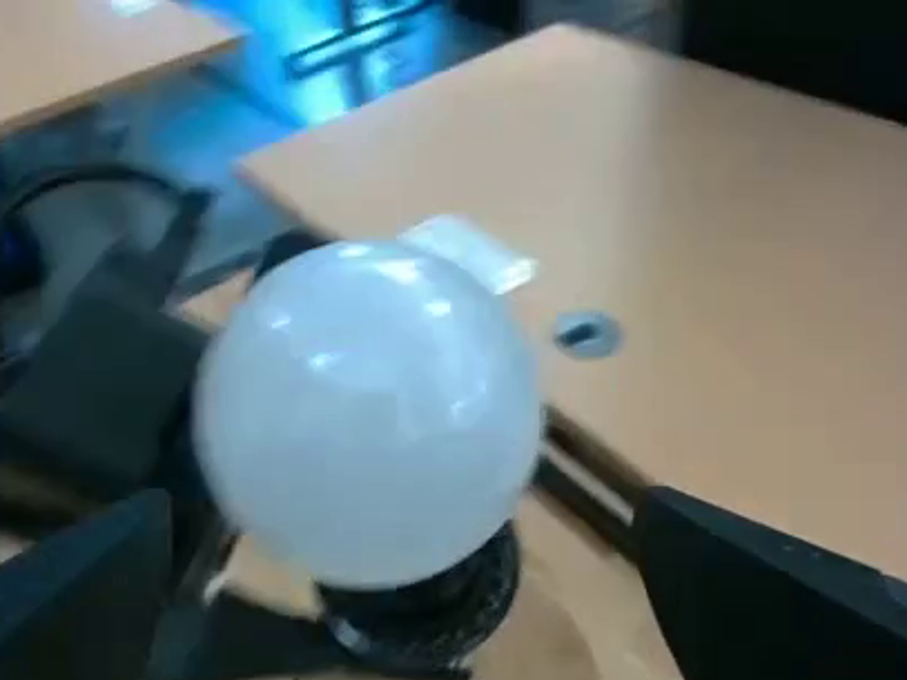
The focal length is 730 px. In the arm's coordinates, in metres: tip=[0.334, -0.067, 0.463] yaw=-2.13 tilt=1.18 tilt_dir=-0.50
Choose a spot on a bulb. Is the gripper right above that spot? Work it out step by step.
Bulb: at (368, 404)
Going straight down, the gripper lands at: (432, 552)
Gap right in the image ≈ -0.008 m
Gap up in the image ≈ 0.014 m
Image right, in the arm's axes = (cos(yaw), sin(yaw)) = (cos(-2.13), sin(-2.13)) = (-0.531, -0.848)
Image up, in the arm's axes = (-sin(yaw), cos(yaw)) = (0.848, -0.531)
Move = gap right * image right + gap up * image up = -0.008 * (-0.531, -0.848) + 0.014 * (0.848, -0.531) = (0.016, -0.001) m
Target = tip + move = (0.334, -0.067) + (0.016, -0.001) = (0.350, -0.068) m
Distance to move = sqrt(0.016^2 + (-0.001)^2) = 0.016 m
Lined up (within 0.02 m)? 0.016 < 0.02, so yes
